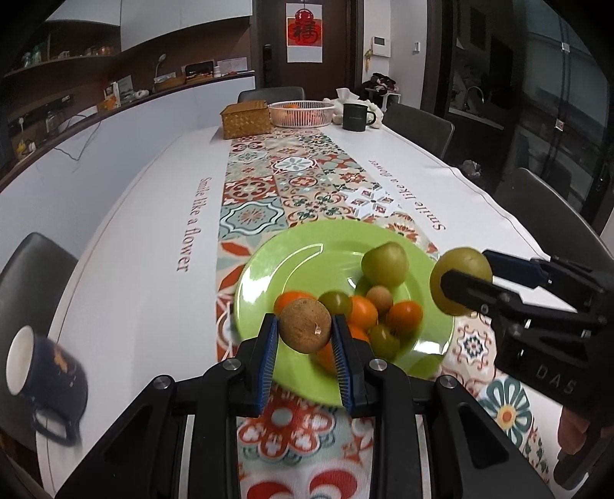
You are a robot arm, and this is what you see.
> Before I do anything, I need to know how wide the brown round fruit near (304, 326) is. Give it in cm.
About 3 cm.
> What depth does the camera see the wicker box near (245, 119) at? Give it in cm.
Its depth is about 64 cm.
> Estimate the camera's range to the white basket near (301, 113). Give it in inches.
Looks like 27 in.
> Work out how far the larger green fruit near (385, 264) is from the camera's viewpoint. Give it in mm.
Around 213 mm.
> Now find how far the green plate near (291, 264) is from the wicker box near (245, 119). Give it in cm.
Somewhere around 62 cm.
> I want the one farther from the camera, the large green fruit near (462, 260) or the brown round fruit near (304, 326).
The large green fruit is farther.
